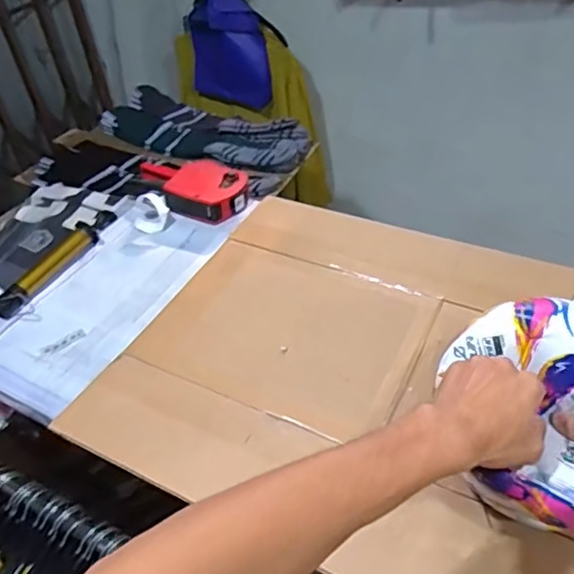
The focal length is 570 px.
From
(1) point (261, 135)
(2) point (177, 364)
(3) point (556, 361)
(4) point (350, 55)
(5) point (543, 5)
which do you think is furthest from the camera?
(4) point (350, 55)

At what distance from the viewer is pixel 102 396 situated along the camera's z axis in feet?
2.386

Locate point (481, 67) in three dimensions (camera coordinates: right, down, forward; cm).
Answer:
(60.8, -68.7, 170.1)

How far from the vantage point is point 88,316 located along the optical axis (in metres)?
0.840

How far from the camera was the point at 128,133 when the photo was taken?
4.917 feet

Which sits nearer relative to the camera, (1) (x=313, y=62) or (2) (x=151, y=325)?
(2) (x=151, y=325)

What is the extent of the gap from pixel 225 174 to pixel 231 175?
0.47 inches

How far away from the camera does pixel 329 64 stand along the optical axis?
1.854 m

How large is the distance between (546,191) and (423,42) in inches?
25.14

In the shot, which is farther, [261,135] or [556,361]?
[261,135]

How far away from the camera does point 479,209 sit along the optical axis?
196.8 centimetres

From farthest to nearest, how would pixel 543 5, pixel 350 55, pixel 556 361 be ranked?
1. pixel 350 55
2. pixel 543 5
3. pixel 556 361

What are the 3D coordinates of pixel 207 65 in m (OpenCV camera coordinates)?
(-0.242, -0.672, 1.701)

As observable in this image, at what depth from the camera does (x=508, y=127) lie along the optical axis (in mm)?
1785

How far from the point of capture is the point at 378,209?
2.091m

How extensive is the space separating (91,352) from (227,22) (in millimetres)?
1084

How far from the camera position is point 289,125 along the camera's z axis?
4.380ft

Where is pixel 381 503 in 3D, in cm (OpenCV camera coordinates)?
(6.4, 14.4, 38.7)

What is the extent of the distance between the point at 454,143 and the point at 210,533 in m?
1.786

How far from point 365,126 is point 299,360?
4.495 ft

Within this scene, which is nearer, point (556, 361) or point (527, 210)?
point (556, 361)

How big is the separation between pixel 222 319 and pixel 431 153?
4.439 ft

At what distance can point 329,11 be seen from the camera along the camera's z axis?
173.1cm
